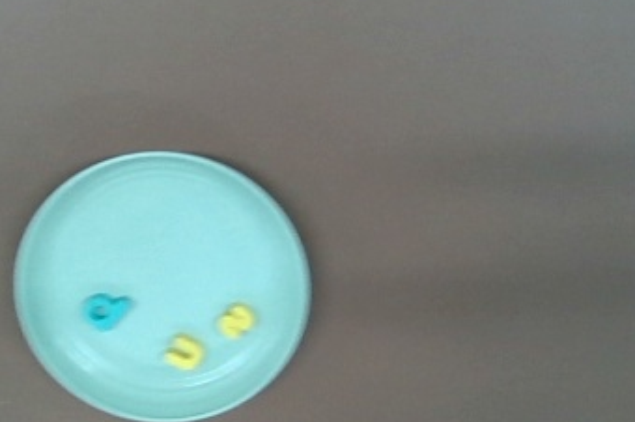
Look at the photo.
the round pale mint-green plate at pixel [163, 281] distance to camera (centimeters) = 51.3
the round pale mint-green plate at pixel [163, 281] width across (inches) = 7.9
